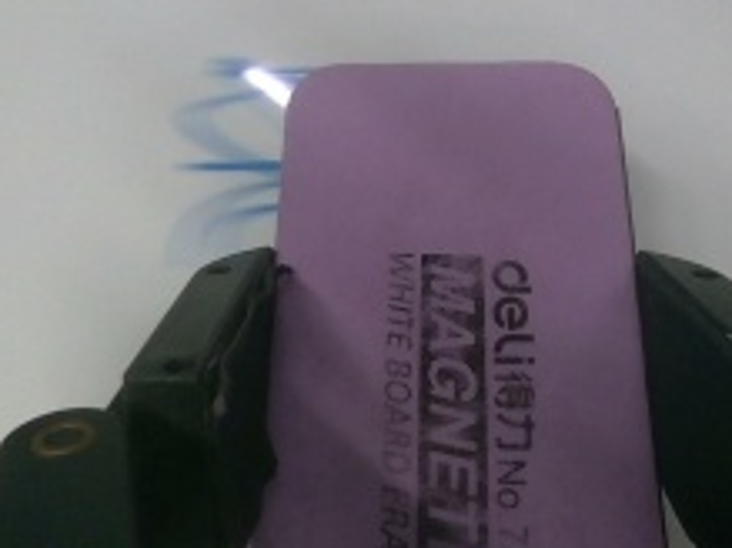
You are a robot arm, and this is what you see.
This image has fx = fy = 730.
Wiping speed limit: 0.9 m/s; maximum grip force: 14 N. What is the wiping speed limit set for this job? 0.9 m/s
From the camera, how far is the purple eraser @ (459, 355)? 8.6 cm.
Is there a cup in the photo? No, there is no cup in the photo.
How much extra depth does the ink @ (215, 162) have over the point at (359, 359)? 5.4 cm.
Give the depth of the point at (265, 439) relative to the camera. 8.4 cm.
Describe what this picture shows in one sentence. A dark two-fingered gripper holds a purple magnetic whiteboard eraser against a white surface with blue marker strokes on it.
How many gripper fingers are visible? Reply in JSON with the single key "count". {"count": 2}
